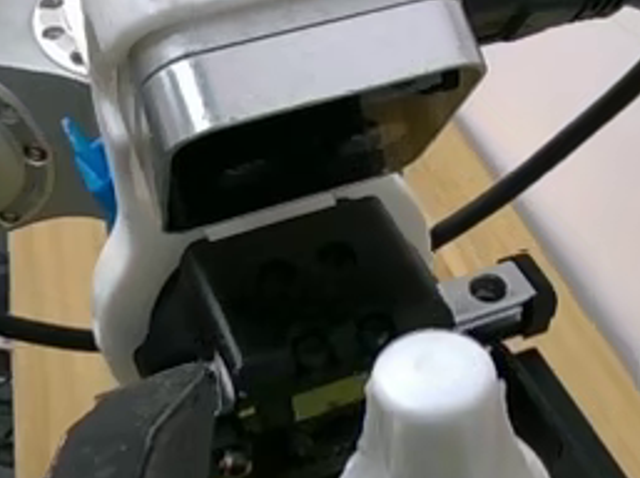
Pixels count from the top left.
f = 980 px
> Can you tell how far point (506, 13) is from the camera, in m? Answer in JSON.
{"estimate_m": 0.156}
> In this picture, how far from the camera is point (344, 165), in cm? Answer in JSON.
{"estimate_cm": 14.2}
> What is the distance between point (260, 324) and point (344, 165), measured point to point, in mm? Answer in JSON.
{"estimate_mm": 26}
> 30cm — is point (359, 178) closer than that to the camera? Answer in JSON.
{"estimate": true}
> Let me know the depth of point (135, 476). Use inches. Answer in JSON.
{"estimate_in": 2.9}
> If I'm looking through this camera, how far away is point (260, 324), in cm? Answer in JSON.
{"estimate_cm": 14.2}
